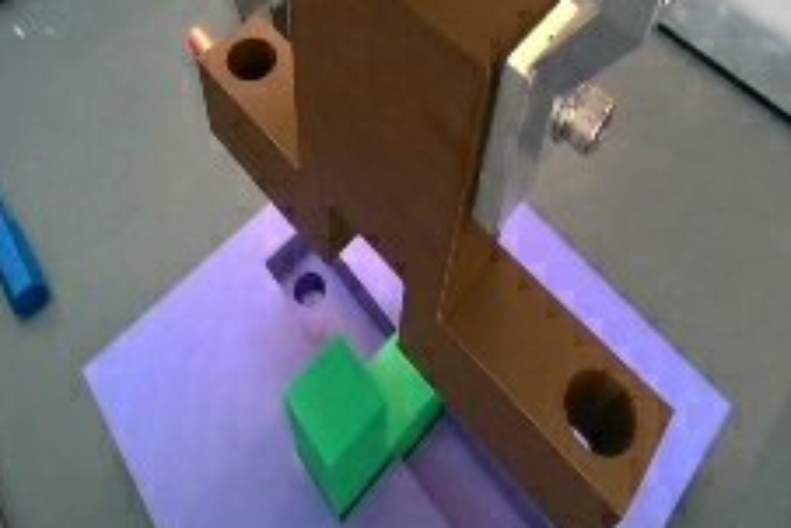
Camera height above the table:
31.2 centimetres
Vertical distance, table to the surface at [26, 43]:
0.0 centimetres
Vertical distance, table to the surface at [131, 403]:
5.4 centimetres
